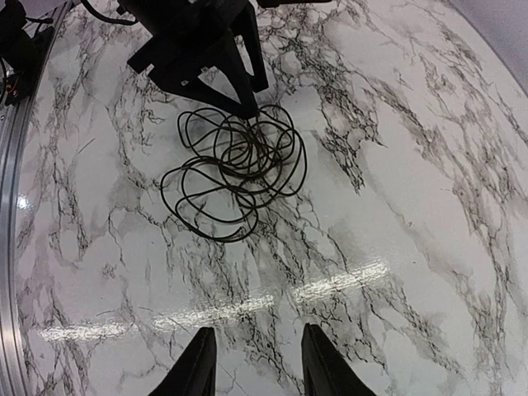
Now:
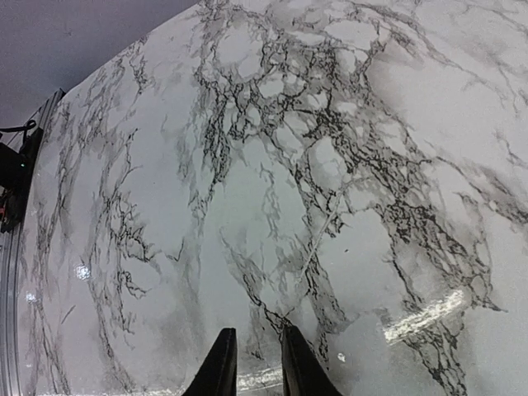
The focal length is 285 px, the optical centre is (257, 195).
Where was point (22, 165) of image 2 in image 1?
[36, 52]
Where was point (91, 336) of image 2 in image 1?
[110, 154]
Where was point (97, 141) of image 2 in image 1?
[122, 36]
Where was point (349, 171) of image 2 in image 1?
[302, 68]
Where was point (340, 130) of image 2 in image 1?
[301, 49]
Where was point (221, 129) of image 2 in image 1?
hidden
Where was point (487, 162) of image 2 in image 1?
[384, 79]
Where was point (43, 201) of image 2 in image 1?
[61, 77]
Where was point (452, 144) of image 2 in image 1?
[364, 67]
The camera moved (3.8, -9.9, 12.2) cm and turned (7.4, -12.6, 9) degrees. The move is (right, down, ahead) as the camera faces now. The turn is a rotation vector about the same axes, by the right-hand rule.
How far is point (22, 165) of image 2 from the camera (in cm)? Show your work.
In image 1: (36, 52)
Lens distortion: too large to triangulate
Depth by eye ~ 34.6 cm
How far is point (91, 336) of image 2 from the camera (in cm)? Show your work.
In image 1: (110, 154)
Lens distortion: too large to triangulate
Depth by eye ~ 18.3 cm
